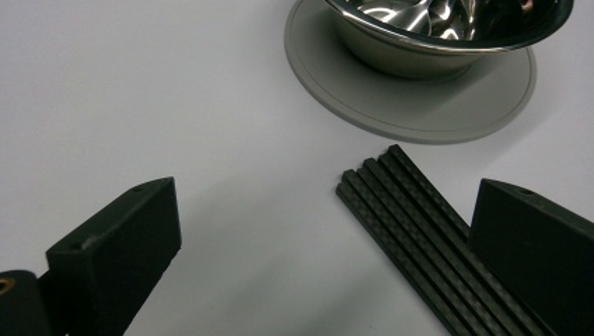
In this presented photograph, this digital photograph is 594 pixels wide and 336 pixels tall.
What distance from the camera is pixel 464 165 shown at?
156 millimetres

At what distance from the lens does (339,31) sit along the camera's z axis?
176 mm

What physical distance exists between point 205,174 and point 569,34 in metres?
0.262

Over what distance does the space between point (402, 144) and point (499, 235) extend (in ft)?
0.293

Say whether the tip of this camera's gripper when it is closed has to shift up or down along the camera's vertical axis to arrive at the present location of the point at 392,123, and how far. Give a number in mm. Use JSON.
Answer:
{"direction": "up", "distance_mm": 30}

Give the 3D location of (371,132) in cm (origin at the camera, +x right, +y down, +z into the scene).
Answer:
(4.1, -1.9, 16.3)

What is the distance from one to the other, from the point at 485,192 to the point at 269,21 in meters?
0.176

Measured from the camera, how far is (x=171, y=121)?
16.2 centimetres

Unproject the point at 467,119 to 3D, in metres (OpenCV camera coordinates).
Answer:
(0.094, -0.026, 0.165)

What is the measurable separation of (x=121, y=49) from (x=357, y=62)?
0.146 metres

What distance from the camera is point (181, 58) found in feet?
0.607

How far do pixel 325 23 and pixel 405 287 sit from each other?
163 mm

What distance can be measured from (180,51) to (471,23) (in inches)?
7.12

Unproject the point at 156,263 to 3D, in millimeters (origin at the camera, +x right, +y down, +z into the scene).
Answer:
(-34, 24, 74)

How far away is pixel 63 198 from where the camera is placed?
0.140 m

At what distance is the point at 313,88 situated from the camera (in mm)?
172

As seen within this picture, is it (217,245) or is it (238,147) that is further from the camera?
(238,147)

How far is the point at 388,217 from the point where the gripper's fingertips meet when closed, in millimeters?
42

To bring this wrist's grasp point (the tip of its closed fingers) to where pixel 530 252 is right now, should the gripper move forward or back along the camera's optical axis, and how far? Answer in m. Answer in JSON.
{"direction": "back", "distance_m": 0.043}

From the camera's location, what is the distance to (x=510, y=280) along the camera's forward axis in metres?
0.075

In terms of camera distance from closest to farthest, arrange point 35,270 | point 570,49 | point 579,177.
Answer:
1. point 35,270
2. point 579,177
3. point 570,49

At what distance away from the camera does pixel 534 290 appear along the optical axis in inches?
2.70

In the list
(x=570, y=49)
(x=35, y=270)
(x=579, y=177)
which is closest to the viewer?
(x=35, y=270)

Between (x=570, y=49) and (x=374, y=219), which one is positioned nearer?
(x=374, y=219)

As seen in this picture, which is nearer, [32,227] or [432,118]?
[32,227]

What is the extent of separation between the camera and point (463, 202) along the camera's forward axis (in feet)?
0.480

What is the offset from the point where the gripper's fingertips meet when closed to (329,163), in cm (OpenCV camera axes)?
(0.7, -0.9, 4.1)
